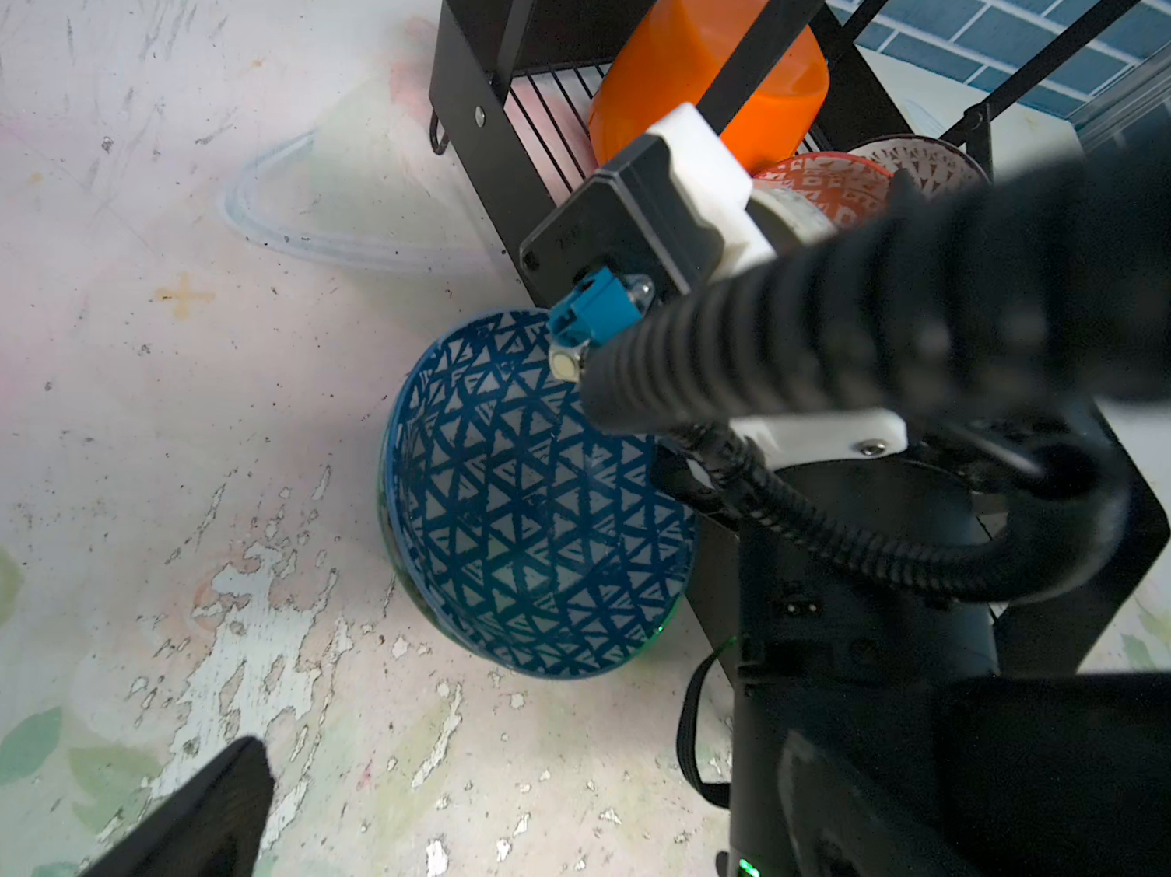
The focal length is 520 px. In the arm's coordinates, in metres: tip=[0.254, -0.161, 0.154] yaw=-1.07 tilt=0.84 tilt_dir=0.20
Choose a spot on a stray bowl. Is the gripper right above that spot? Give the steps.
Stray bowl: at (521, 510)
Spot straight below the gripper: (406, 692)
Error right in the picture ≈ 0.035 m
Error up in the picture ≈ 0.066 m
Picture right, in the arm's axes = (cos(yaw), sin(yaw)) = (cos(-1.07), sin(-1.07)) = (0.480, -0.877)
Picture up, in the arm's axes = (-sin(yaw), cos(yaw)) = (0.877, 0.480)
Move = error right × picture right + error up × picture up = 0.035 × (0.480, -0.877) + 0.066 × (0.877, 0.480) = (0.075, 0.001) m
Goal = tip + move = (0.254, -0.161) + (0.075, 0.001) = (0.329, -0.160) m
Length of the move = √(0.075² + 0.001²) = 0.075 m
Lined up (within 0.02 m)? 0.075 ≥ 0.02, so no
